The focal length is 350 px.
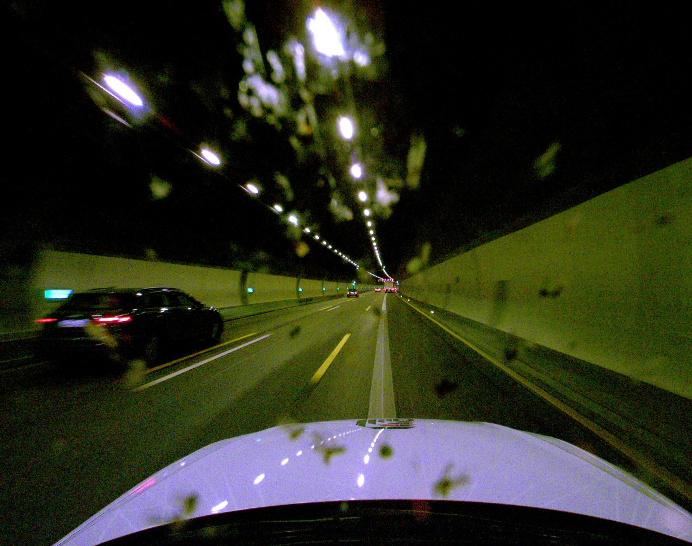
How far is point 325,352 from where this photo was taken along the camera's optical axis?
8.33 metres

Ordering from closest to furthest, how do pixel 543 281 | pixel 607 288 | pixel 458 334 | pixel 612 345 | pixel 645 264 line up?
pixel 645 264, pixel 612 345, pixel 607 288, pixel 543 281, pixel 458 334

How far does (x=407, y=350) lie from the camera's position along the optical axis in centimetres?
839

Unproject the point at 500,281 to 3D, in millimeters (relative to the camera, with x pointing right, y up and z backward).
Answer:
(5317, -305, -11680)

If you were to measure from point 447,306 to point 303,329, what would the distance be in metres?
10.6

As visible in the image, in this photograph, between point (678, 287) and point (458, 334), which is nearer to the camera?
point (678, 287)

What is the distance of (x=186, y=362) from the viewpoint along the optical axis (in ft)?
24.7

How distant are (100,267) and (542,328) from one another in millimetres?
18169

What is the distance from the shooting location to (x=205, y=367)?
7055 mm

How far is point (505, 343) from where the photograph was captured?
8.32 metres

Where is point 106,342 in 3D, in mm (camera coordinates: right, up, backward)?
(-3956, -1154, -6324)

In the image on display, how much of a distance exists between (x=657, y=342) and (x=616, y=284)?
4.39 feet

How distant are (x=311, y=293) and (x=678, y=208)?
191ft

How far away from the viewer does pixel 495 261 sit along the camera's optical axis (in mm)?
12179

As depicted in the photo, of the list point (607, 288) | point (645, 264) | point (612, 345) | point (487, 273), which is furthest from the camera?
point (487, 273)

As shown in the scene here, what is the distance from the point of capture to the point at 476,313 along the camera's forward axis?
14.1 metres

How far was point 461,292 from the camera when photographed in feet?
57.7

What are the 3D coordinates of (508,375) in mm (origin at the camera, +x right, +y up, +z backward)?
(2749, -1707, -5678)

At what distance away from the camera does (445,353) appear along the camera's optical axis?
783cm

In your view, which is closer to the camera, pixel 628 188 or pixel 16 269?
pixel 628 188

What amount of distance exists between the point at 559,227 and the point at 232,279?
1083 inches

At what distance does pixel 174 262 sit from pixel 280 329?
12212mm

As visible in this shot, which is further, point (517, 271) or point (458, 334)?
point (458, 334)
